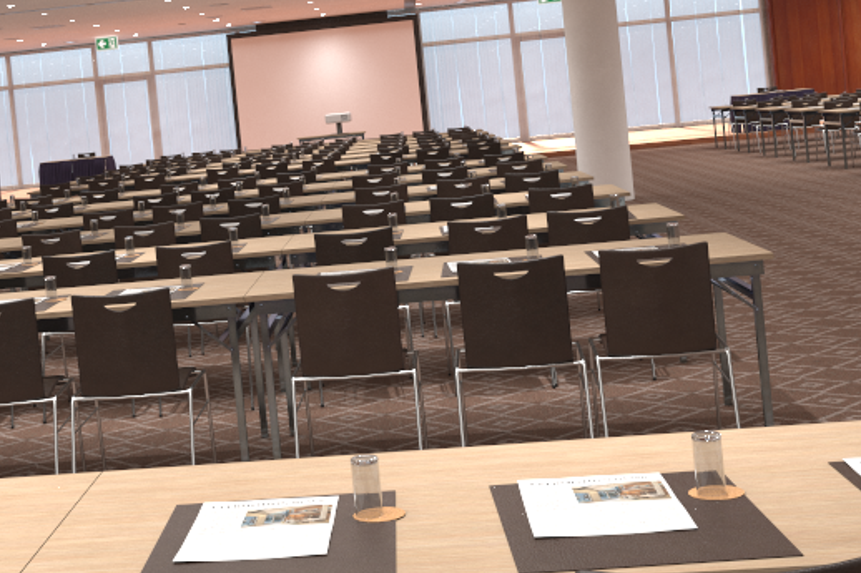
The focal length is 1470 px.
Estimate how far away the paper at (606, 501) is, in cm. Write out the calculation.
Edge pixels: (524, 511), (680, 501)
True size ≈ 29.8 cm
Apparent size = √((680 − 524)² + (511 − 501)²) = 156 px
Depth = focal length × true size ÷ apparent size = 1470 × 29.8 ÷ 156 = 280.8 cm
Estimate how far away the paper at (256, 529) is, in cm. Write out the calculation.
Edge pixels: (186, 535), (332, 527)
True size ≈ 28.6 cm
Apparent size = √((332 − 186)² + (535 − 527)²) = 146 px
Depth = focal length × true size ÷ apparent size = 1470 × 28.6 ÷ 146 = 288.0 cm
